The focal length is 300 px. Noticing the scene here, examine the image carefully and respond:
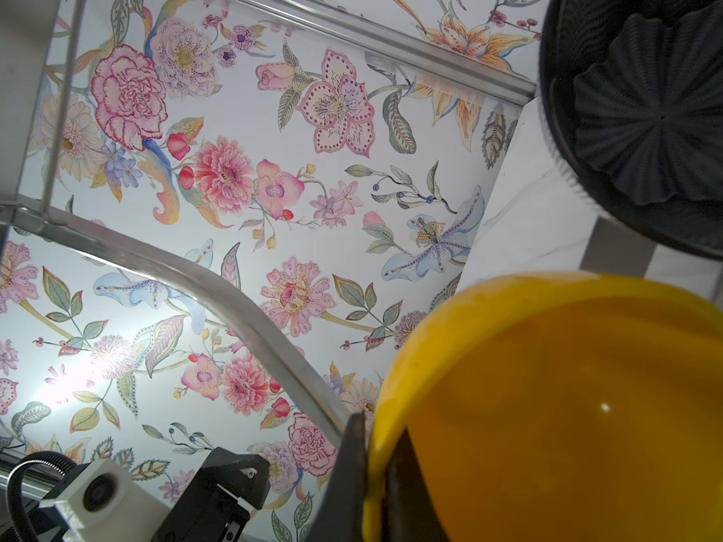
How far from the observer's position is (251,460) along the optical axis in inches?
10.40

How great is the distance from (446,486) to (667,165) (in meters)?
0.145

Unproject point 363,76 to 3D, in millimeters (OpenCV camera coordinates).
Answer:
(4, -331, 532)

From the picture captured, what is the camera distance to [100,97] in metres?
0.571

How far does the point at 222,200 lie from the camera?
23.35 inches

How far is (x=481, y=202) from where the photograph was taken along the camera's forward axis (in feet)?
1.842

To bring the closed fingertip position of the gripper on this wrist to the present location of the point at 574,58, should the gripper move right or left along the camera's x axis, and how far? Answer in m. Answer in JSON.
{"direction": "right", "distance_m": 0.079}

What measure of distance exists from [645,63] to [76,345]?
0.936 m

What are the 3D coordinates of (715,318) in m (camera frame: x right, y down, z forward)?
(0.087, 0.011, 0.071)

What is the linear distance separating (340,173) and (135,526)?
1.639 ft

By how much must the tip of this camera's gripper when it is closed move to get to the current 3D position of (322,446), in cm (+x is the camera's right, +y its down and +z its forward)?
(-8.5, 31.0, 58.6)

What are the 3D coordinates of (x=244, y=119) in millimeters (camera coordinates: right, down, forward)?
(-217, -267, 561)

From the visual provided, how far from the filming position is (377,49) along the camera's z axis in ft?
1.668

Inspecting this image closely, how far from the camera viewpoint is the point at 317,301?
2.039ft

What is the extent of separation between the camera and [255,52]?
1.760 ft

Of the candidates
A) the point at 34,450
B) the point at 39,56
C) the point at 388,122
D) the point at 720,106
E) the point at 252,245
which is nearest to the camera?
the point at 720,106

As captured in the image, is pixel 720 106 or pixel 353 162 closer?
pixel 720 106

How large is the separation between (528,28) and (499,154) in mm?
195

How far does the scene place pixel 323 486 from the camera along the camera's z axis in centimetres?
70.0

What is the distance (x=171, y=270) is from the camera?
0.509ft

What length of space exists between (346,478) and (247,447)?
2.438ft

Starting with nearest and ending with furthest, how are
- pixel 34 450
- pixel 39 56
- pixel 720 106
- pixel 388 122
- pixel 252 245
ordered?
1. pixel 720 106
2. pixel 39 56
3. pixel 388 122
4. pixel 252 245
5. pixel 34 450

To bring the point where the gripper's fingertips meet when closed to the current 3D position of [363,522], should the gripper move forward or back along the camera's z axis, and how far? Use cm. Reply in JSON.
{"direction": "back", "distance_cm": 3.4}

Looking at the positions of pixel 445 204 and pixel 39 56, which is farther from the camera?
pixel 445 204

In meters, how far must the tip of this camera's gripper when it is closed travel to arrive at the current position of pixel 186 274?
0.117

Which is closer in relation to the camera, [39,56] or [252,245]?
[39,56]

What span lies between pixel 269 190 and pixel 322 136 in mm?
141
